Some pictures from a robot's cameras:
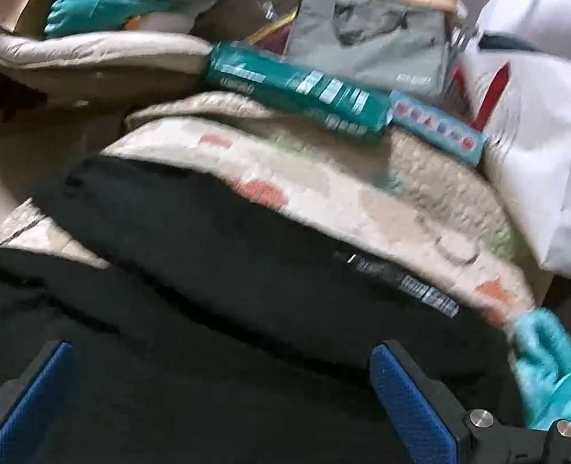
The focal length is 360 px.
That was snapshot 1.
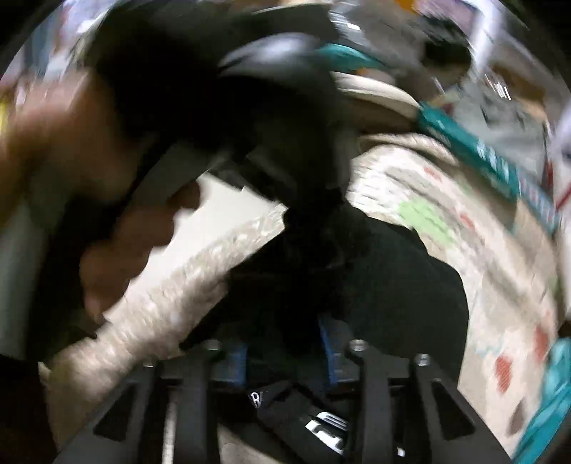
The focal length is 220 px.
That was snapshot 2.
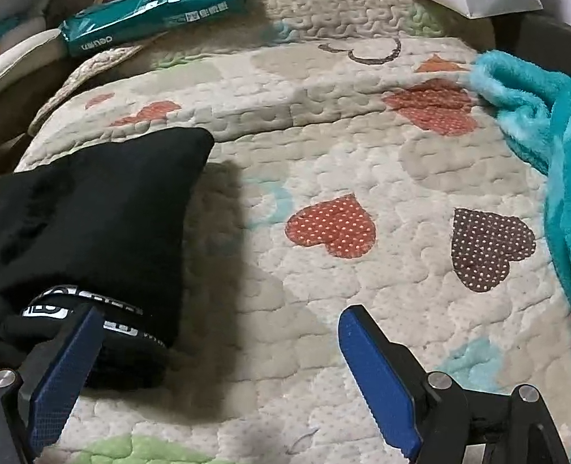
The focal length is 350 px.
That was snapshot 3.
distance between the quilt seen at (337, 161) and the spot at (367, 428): 21.0 cm
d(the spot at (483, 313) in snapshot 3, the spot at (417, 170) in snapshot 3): 13.2 cm
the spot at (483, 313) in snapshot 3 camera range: 19.2 cm
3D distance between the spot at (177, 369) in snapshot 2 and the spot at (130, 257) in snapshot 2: 4.5 cm
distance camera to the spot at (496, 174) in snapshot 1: 57.2 cm
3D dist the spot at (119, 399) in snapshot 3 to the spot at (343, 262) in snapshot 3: 16.4 cm
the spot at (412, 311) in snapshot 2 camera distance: 12.1 cm
